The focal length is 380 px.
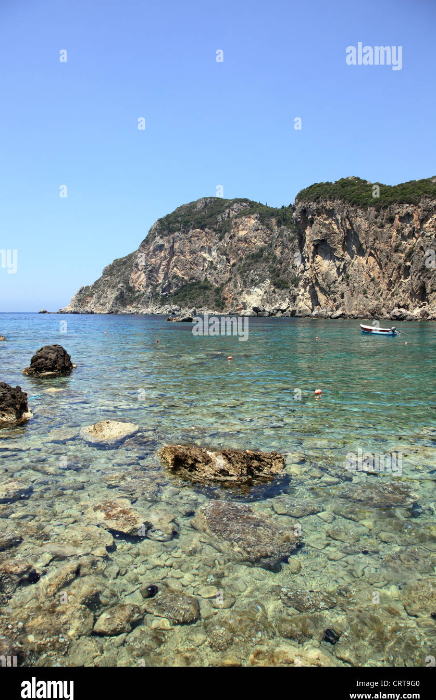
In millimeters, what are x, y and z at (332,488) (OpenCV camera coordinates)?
(1988, 2423, 6616)

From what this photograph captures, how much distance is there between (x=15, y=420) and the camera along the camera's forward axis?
1063cm

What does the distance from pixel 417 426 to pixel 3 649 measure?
10098 millimetres

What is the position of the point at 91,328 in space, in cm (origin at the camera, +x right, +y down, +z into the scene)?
(-2461, -416, 7468)

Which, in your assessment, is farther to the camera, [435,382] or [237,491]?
[435,382]

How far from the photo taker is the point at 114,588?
4299mm

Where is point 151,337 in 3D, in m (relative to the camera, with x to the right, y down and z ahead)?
(-8.45, -1.59, 48.81)

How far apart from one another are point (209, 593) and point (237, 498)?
7.26 feet

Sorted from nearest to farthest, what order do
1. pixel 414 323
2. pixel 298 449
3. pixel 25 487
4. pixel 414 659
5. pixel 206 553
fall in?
pixel 414 659
pixel 206 553
pixel 25 487
pixel 298 449
pixel 414 323

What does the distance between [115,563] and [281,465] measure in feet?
11.9

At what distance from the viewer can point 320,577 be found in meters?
4.44

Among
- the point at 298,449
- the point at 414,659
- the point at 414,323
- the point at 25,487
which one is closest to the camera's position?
the point at 414,659

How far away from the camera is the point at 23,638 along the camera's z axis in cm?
358

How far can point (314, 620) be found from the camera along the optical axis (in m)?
3.84

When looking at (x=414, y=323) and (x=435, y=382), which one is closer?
(x=435, y=382)

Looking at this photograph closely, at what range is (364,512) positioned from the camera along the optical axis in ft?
19.2

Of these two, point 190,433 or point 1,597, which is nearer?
point 1,597

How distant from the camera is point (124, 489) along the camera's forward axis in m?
6.56

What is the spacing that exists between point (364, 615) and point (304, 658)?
33.7 inches

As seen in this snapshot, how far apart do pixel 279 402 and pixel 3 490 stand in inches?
347

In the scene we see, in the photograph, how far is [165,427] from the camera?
33.2 ft

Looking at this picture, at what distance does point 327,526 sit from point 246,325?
7358cm

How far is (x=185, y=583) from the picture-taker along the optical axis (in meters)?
4.38
